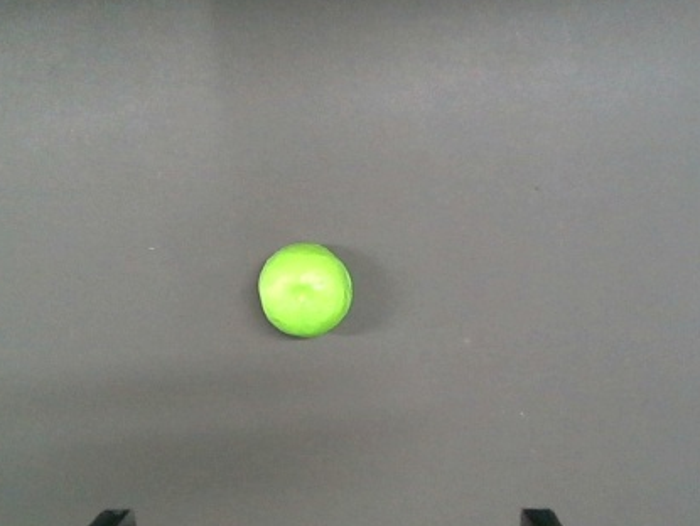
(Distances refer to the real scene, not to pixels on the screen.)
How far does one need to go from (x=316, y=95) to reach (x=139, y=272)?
220mm

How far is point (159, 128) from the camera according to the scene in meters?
0.568

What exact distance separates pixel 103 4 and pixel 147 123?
102 millimetres

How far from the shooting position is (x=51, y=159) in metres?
0.574

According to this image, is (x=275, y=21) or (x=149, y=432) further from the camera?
(x=149, y=432)

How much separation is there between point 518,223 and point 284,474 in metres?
0.316

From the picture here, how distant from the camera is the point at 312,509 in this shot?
610mm

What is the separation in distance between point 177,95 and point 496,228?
0.973 ft

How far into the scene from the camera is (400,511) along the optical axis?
0.609 m

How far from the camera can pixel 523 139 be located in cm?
56.3

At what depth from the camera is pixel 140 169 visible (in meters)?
0.573

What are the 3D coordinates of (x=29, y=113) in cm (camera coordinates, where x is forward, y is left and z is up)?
(56.9, 27.5, 12.8)

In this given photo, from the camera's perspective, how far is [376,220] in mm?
574

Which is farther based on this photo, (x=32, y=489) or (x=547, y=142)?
(x=32, y=489)

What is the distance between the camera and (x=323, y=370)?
0.593 metres

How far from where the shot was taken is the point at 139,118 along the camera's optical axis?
568 millimetres

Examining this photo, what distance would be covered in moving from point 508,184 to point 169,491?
0.423m

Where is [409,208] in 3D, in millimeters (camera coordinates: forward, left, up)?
(572, -51, 47)

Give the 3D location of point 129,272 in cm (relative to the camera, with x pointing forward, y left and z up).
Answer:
(58.5, 19.7, -0.9)

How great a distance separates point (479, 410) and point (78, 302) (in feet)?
1.242
